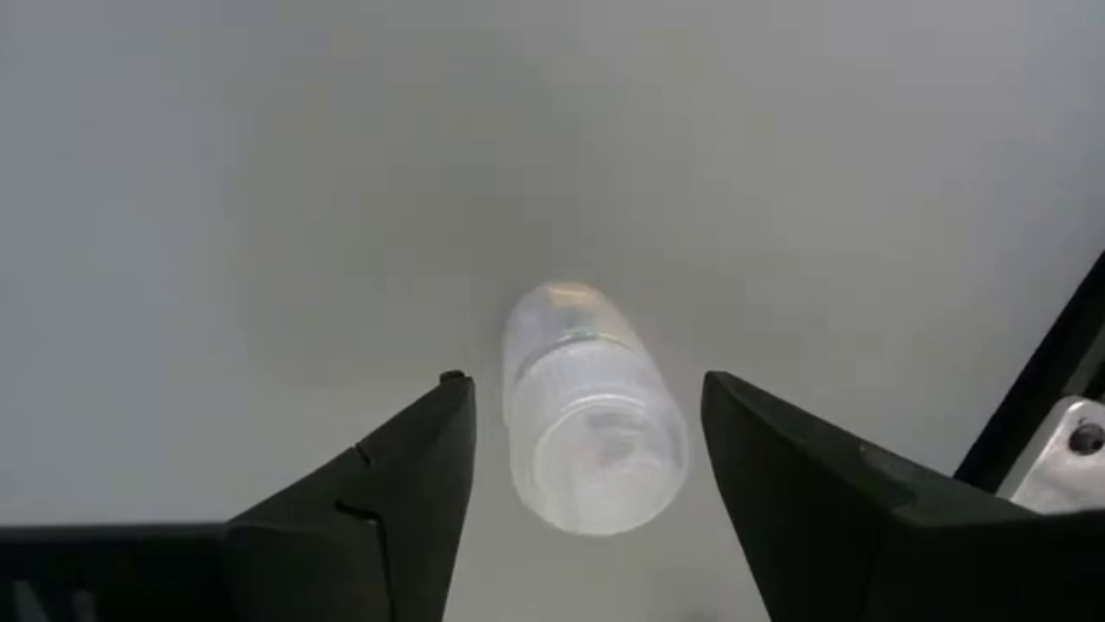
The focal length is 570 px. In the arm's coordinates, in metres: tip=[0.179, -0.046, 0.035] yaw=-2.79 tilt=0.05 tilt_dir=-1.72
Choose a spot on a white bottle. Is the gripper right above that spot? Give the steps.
White bottle: pixel (596, 425)
Going straight down, the gripper lands at: (602, 401)
Offset right in the picture ≈ -0.003 m
Offset up in the picture ≈ 0.003 m
Picture right, in the arm's axes = (cos(yaw), sin(yaw)) = (cos(-2.79), sin(-2.79)) = (-0.939, -0.344)
Picture up, in the arm's axes = (-sin(yaw), cos(yaw)) = (0.344, -0.939)
Move = offset right × picture right + offset up × picture up = -0.003 × (-0.939, -0.344) + 0.003 × (0.344, -0.939) = (0.004, -0.002) m
Target = tip + move = (0.179, -0.046) + (0.004, -0.002) = (0.183, -0.048) m
Length of the move = √(0.004² + (-0.002)²) = 0.004 m
Lined up (within 0.02 m)? 0.004 < 0.02, so yes
